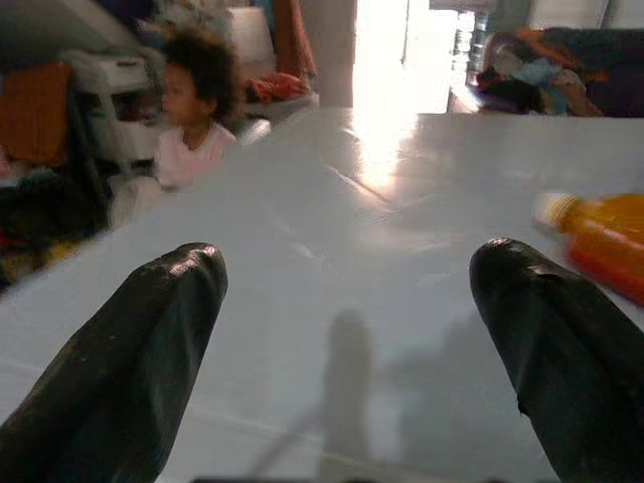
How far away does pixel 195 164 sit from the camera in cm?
104.0

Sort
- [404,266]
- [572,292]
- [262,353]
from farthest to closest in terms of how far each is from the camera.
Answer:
[404,266] → [262,353] → [572,292]

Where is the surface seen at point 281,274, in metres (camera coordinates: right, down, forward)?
(-0.030, 0.025, 0.304)

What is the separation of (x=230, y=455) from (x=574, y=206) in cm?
28.5

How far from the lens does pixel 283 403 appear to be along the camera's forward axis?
0.671ft

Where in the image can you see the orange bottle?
[603, 235]

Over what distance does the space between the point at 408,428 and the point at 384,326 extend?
2.76 inches

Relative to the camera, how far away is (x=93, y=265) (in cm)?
32.2

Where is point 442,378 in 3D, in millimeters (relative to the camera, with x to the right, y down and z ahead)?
(64, 74, 216)

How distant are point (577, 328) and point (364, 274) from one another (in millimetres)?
236

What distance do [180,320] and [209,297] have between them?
13 millimetres

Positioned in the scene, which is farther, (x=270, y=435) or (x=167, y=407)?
(x=270, y=435)

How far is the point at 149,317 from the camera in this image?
68mm

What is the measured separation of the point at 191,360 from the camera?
0.08 m

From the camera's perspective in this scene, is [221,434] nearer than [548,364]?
No

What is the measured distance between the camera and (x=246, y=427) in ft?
0.63

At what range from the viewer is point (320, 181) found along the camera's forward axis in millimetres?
476

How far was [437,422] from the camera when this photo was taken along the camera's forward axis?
19.4 cm
